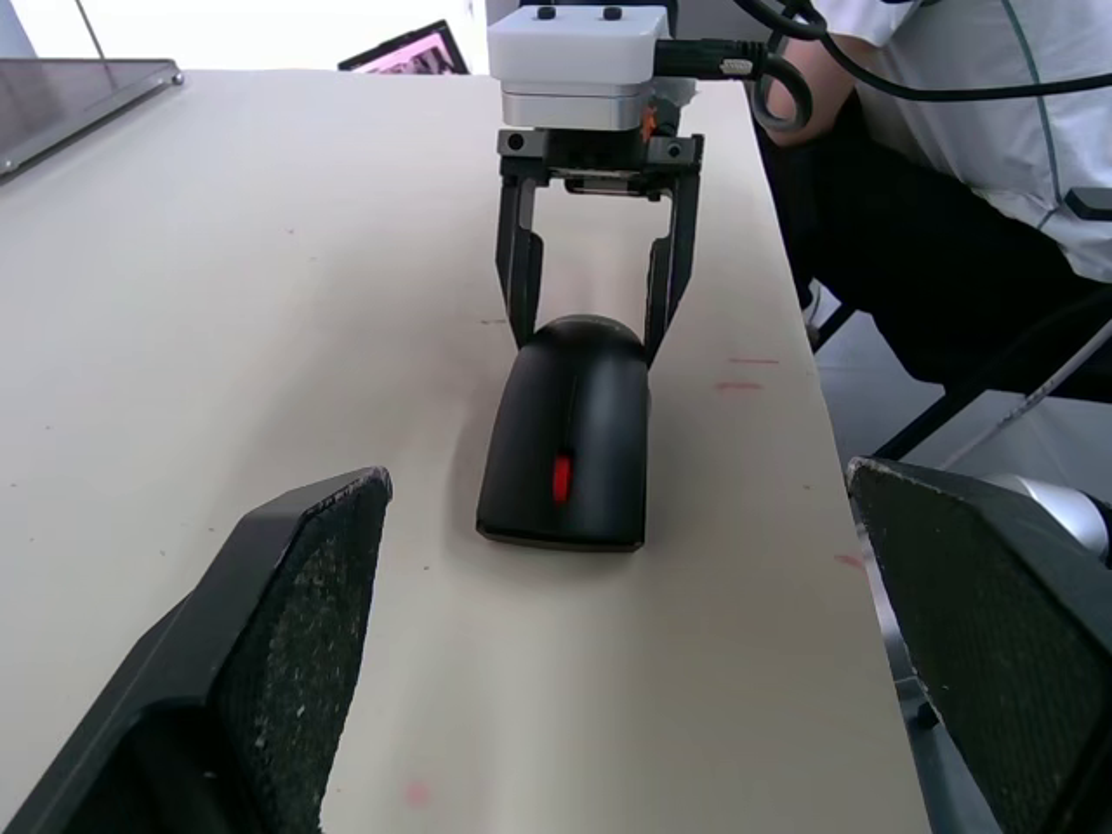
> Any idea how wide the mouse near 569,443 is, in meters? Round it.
roughly 0.06 meters
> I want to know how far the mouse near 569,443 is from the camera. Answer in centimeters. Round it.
roughly 24 centimeters
